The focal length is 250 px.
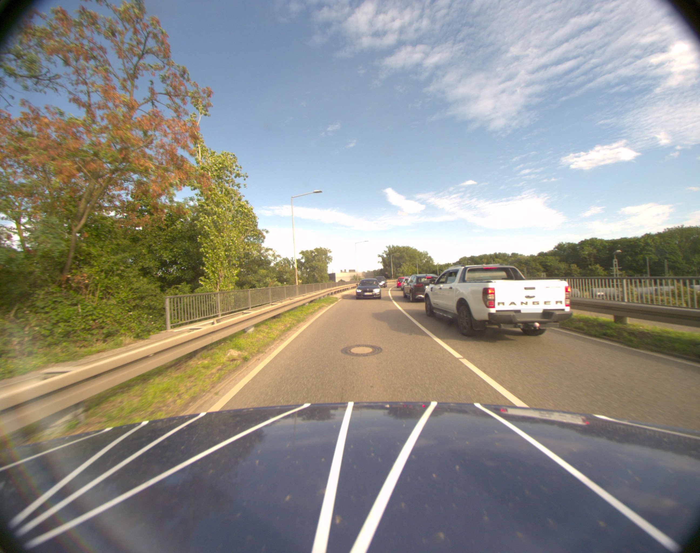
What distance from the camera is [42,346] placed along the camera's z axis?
18.0 feet

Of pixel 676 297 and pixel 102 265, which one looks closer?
pixel 102 265

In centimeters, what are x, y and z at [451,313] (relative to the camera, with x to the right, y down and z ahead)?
(284, 97, 700)

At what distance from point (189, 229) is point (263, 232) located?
6.32 metres

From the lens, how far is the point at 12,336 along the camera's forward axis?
4806 millimetres

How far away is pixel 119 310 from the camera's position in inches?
278

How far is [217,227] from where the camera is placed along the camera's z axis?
10305mm

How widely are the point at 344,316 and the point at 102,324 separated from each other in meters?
7.44

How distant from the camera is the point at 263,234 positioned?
20241 mm

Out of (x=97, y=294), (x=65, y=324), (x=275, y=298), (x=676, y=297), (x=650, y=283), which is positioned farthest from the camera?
(x=275, y=298)

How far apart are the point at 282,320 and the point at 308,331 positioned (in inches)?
64.7

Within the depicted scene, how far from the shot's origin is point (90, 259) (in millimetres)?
6733

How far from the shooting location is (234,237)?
11033 millimetres

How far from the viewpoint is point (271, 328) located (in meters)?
7.56

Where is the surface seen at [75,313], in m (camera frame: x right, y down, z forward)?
(-6.80, 0.84, 6.07)

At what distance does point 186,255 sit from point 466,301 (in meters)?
15.8

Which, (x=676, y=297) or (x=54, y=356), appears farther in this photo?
(x=676, y=297)

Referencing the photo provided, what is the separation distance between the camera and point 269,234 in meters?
20.8

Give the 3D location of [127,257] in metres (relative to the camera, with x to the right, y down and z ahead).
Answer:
(-6.76, -0.66, 7.43)

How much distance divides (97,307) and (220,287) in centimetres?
434

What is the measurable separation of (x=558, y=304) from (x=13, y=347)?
10.8m

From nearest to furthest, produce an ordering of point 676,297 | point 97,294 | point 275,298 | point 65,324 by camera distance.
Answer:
point 65,324
point 97,294
point 676,297
point 275,298
